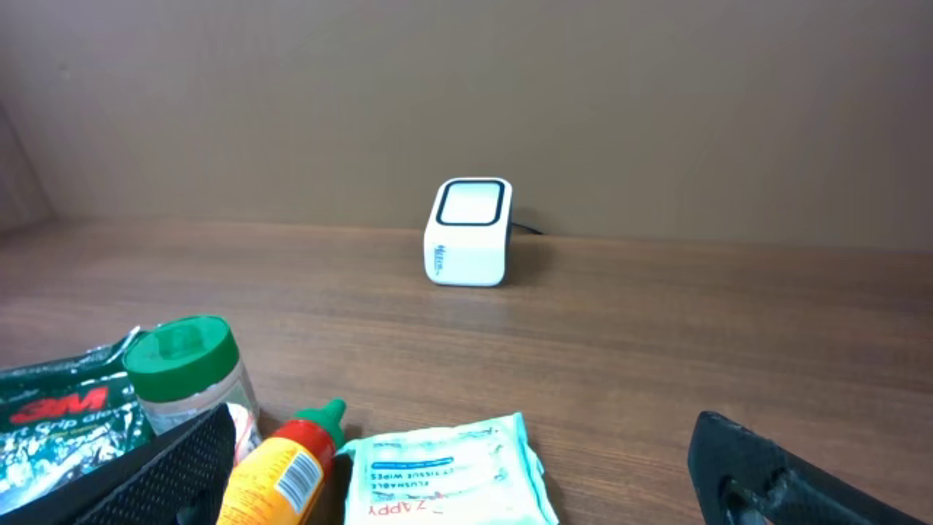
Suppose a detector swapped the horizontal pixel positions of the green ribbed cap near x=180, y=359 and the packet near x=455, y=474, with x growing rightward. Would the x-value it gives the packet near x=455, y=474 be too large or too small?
too small
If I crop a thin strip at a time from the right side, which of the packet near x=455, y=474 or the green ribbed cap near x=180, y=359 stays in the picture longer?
the green ribbed cap
